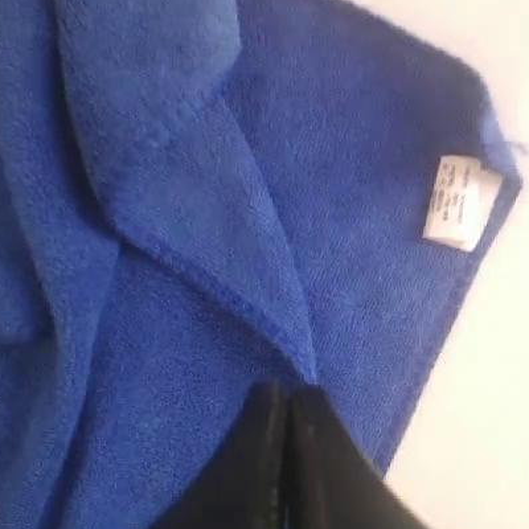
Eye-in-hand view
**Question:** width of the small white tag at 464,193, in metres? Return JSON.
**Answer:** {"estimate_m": 0.019}

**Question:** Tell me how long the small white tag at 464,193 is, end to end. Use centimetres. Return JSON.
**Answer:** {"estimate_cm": 2.9}

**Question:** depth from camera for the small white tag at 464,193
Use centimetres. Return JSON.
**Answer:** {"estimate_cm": 20.6}

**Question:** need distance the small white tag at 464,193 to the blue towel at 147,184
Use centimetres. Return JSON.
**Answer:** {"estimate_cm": 9.9}

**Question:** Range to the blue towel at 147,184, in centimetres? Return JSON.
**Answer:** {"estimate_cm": 19.6}

